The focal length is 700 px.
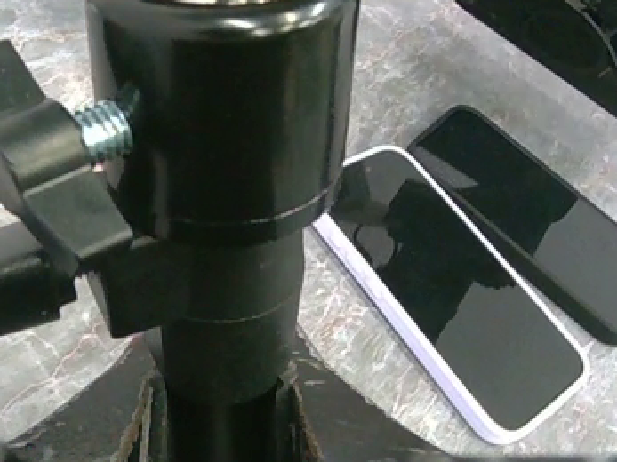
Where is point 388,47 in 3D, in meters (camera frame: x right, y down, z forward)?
(0.050, -0.117, 0.452)

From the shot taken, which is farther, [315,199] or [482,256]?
[482,256]

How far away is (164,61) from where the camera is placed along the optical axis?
0.205 ft

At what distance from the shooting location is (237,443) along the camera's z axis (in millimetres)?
102

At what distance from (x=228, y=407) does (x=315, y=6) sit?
56 mm

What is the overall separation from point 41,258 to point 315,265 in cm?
25.5

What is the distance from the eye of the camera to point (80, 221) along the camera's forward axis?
6.5cm

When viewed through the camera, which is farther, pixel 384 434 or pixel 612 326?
pixel 612 326

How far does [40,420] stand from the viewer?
236 mm

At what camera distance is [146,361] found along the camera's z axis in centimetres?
10.8

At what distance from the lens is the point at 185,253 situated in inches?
2.98

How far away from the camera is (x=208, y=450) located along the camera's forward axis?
0.334 feet

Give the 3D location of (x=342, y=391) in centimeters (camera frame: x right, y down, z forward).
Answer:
(0.5, 2.2, 9.8)

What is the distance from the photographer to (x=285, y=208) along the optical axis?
0.246 feet

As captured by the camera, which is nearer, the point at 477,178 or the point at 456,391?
the point at 456,391

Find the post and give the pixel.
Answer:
(224,127)

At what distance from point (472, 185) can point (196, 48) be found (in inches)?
13.21

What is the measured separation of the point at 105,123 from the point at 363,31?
0.406 m
